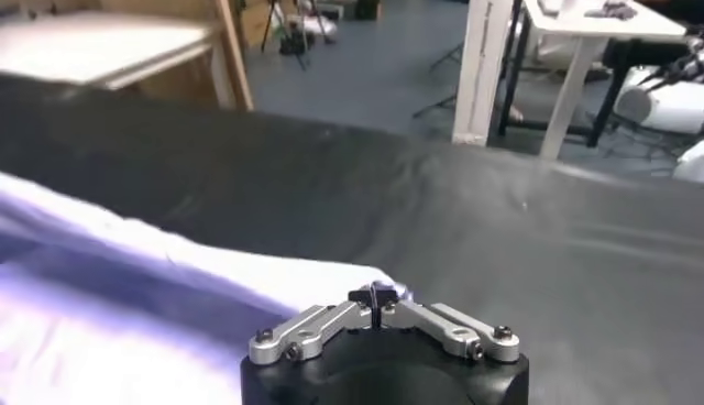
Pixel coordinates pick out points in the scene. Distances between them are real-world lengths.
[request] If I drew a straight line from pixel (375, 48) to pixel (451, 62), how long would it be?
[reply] 83.4 centimeters
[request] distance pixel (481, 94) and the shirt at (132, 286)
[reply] 108.7 centimeters
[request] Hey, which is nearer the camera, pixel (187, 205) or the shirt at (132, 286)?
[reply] The shirt at (132, 286)
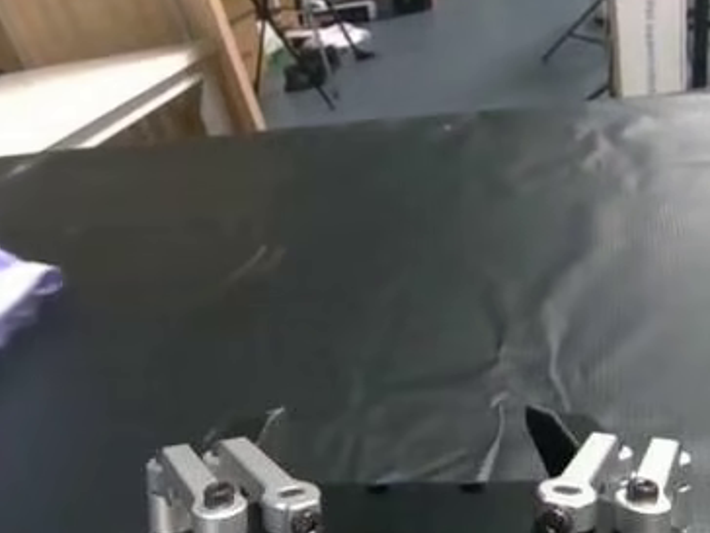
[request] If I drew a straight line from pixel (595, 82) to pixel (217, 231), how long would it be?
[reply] 268.6 centimeters
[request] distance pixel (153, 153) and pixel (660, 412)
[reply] 61.3 centimeters
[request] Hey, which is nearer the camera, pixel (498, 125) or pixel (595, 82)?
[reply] Pixel (498, 125)
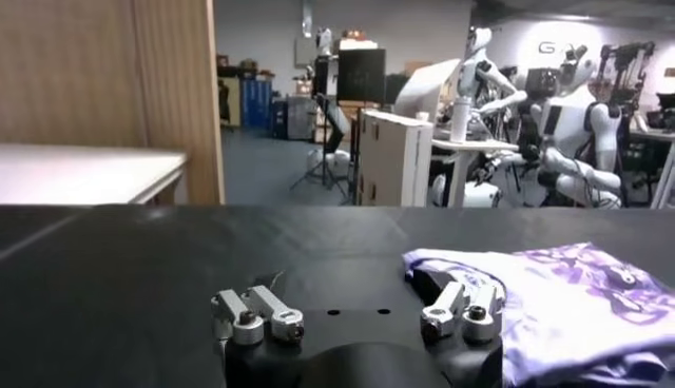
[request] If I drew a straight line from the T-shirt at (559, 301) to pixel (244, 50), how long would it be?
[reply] 727.8 centimeters
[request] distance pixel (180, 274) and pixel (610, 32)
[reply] 818.6 centimeters
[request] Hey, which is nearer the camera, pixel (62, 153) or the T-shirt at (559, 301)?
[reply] The T-shirt at (559, 301)
